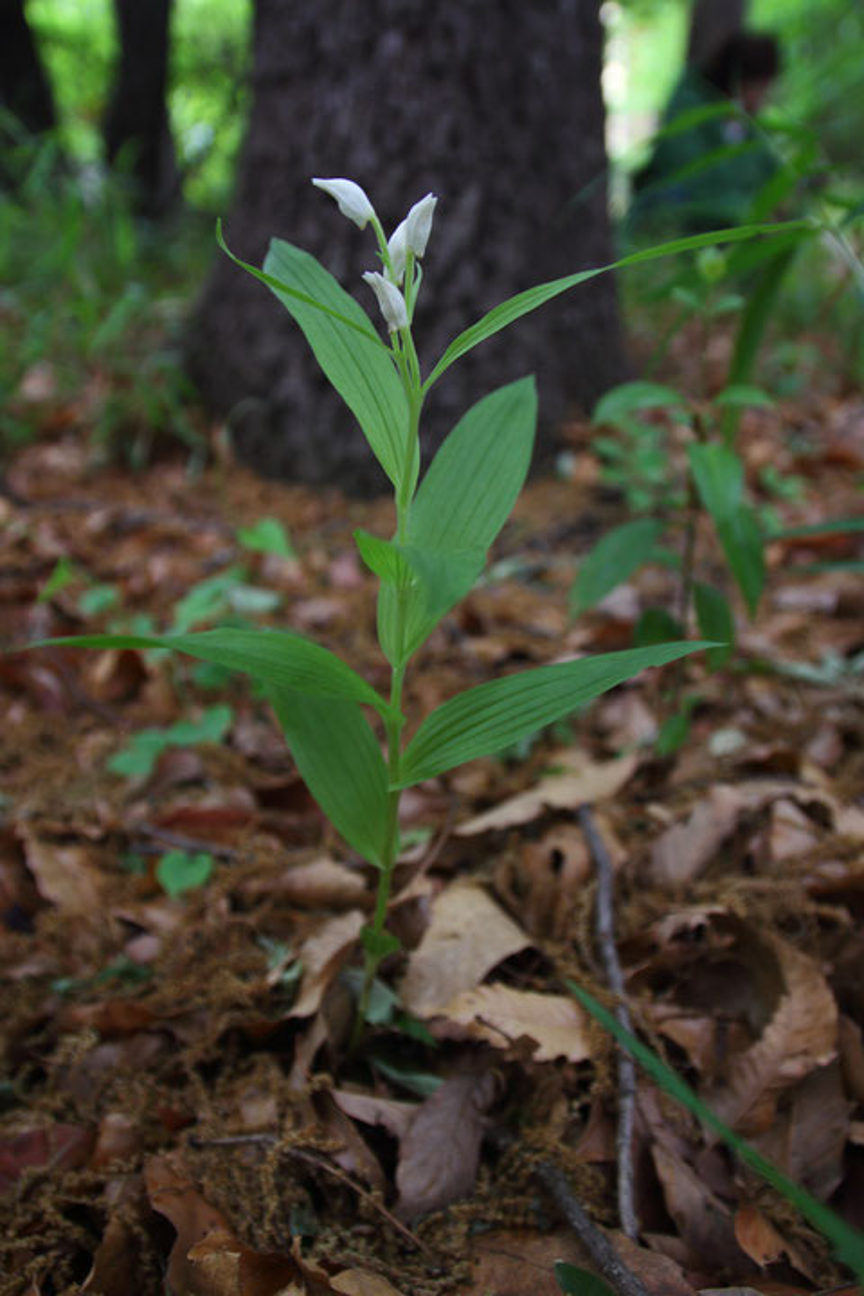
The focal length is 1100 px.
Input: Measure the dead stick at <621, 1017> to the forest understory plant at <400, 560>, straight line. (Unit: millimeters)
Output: 201 mm.
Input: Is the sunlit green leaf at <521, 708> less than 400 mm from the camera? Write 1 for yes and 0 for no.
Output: 1
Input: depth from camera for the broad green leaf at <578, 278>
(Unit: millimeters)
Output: 298 mm.
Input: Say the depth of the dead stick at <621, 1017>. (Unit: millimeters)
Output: 409 mm.
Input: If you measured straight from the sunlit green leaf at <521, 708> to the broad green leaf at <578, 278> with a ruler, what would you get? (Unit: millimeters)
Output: 126 mm.
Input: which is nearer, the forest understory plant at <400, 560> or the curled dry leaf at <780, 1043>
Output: The forest understory plant.
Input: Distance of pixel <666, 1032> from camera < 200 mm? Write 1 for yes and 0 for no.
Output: 0
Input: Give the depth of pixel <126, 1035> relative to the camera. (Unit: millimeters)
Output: 428 mm.
